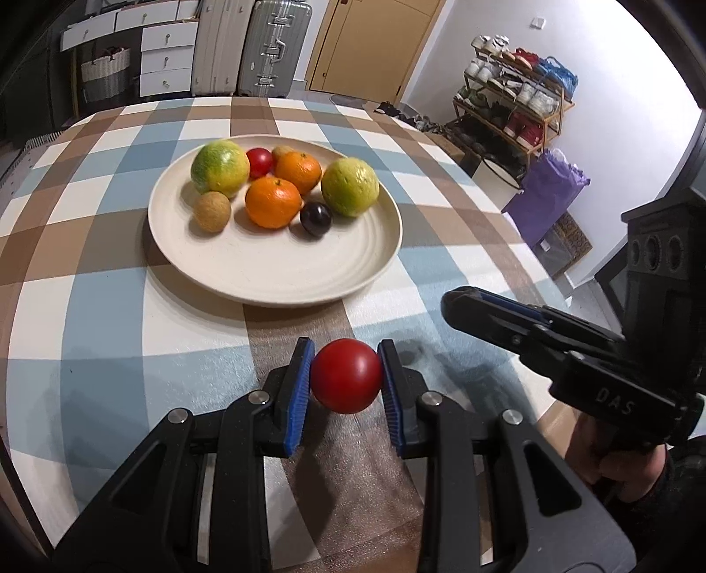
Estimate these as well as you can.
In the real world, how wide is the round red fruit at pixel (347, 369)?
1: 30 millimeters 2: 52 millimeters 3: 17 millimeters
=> 1
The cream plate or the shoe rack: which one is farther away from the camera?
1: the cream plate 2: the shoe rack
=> 2
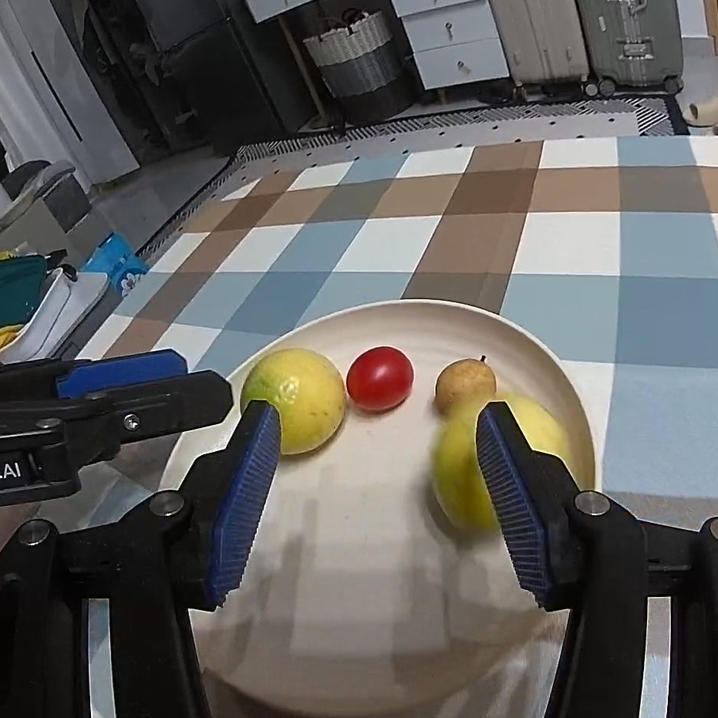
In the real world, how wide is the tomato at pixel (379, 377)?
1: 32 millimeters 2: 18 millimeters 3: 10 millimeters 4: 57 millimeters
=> 1
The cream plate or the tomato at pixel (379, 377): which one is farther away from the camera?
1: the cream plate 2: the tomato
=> 2
